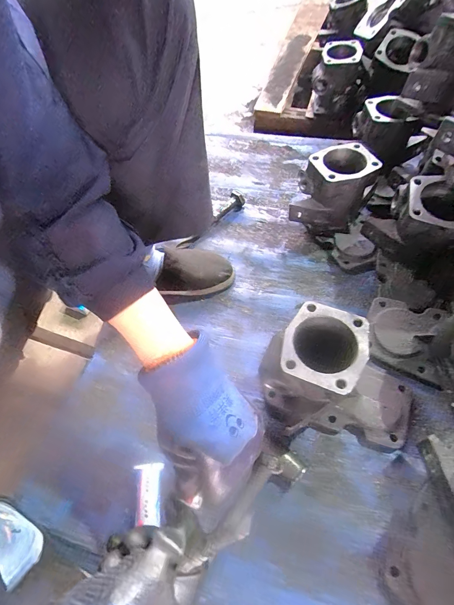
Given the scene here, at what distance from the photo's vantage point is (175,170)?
1.265ft

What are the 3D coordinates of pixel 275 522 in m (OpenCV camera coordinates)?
(0.059, 0.268, 0.396)

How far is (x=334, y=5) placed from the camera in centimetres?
98.8

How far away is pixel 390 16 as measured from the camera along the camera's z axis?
2.451 feet

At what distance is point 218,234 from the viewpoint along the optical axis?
0.665 meters

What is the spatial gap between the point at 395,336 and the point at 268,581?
1.153 feet

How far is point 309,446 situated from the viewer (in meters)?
0.434

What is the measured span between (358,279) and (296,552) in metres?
0.409

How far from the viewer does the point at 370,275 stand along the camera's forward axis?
0.557 meters

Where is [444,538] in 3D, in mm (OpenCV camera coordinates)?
(240, 260, 358)

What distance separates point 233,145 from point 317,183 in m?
0.350

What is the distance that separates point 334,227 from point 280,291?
0.545 ft

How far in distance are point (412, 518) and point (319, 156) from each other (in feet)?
1.769

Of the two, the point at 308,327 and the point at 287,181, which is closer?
the point at 308,327

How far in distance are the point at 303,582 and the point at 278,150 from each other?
81.5cm

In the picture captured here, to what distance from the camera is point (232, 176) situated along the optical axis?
759 millimetres

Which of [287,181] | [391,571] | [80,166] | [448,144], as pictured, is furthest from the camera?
[287,181]

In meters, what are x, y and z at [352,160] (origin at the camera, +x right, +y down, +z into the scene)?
(0.222, -0.252, 0.574)

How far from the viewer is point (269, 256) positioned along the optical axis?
2.035ft

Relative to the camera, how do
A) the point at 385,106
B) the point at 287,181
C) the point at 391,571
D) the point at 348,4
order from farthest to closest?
the point at 348,4, the point at 287,181, the point at 385,106, the point at 391,571

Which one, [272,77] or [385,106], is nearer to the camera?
[385,106]

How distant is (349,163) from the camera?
1.906 ft

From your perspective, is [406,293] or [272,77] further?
[272,77]
